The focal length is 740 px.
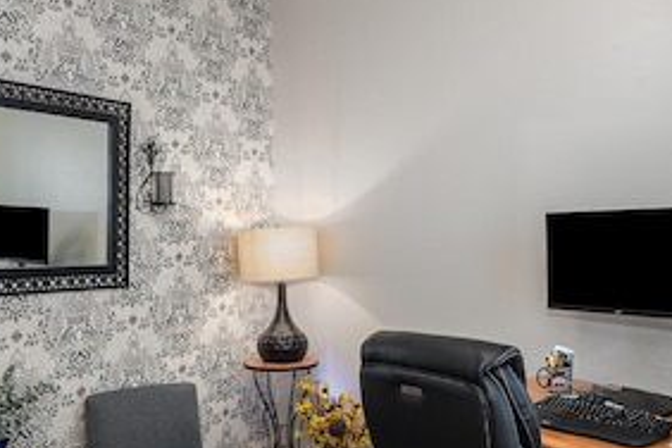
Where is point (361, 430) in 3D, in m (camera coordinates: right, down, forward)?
(0.13, 1.00, 3.54)

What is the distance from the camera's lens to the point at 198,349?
11.5 feet

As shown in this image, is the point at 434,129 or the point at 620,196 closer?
the point at 620,196

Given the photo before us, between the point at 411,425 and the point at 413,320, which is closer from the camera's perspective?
the point at 411,425

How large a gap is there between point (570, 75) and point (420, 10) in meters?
0.83

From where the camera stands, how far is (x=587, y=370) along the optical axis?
2933 mm

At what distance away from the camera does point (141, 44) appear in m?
3.36

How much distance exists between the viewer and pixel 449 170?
11.1ft

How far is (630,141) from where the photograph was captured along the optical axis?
283 centimetres

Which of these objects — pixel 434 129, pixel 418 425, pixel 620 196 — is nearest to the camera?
pixel 418 425

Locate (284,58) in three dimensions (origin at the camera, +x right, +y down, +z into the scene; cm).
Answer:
(-26, -87, 400)

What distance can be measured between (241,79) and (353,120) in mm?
619

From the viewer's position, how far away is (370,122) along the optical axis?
3.66 metres

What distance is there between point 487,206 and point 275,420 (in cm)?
156

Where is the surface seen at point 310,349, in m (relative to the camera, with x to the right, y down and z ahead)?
(-0.12, 0.66, 3.87)

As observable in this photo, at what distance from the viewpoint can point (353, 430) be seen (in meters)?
3.52

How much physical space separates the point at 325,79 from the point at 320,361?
1444 mm

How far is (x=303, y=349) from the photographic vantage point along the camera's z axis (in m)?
3.59

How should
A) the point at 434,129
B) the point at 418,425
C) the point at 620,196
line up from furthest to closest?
the point at 434,129 → the point at 620,196 → the point at 418,425

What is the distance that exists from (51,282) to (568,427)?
2.01 m

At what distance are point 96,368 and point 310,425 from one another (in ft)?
3.45

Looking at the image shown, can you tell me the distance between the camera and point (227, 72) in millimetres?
3766

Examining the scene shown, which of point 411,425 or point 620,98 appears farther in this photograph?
point 620,98
